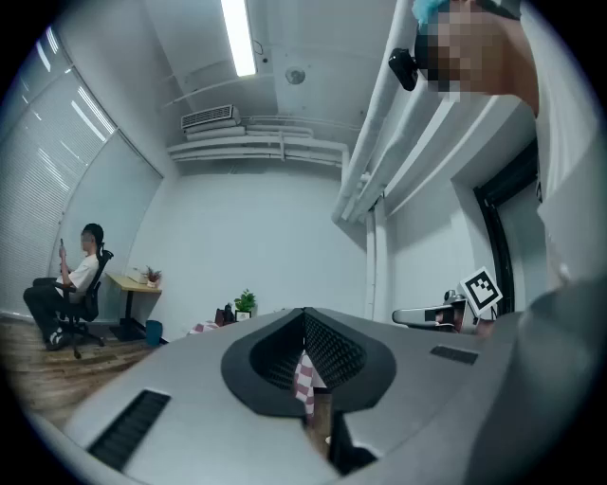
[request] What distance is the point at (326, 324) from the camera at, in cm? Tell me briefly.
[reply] The depth of the point at (326, 324) is 8.0 centimeters.
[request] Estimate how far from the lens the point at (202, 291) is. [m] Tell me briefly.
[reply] The range from the camera to the point at (202, 291) is 1.423 meters.
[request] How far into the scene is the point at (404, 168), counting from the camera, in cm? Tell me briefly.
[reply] The range from the camera to the point at (404, 168) is 95.2 centimeters.
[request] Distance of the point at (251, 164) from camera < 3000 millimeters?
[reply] yes
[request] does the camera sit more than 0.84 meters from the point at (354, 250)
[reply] yes
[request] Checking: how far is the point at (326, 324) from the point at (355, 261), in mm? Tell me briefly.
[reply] A string stretched from the point at (326, 324) to the point at (355, 261) would measure 1617 millimeters.
